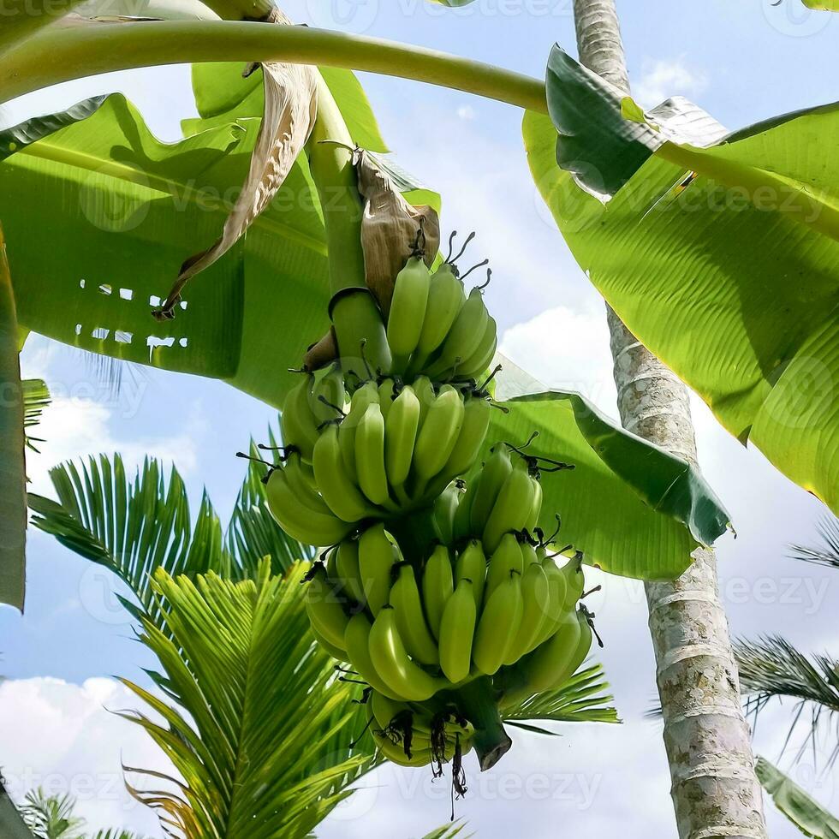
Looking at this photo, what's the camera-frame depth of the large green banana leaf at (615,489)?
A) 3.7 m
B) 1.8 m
B
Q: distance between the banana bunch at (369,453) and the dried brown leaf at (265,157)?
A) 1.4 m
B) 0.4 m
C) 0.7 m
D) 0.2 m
B
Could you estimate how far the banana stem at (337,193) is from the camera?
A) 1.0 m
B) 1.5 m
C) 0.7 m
B
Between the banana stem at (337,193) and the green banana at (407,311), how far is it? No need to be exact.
0.2 m
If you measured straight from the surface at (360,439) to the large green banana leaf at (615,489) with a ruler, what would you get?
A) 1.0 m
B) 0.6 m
B
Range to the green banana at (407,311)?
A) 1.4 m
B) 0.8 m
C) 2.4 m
A
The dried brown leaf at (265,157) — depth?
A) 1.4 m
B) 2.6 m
A
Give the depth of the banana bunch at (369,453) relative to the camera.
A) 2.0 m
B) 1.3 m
B
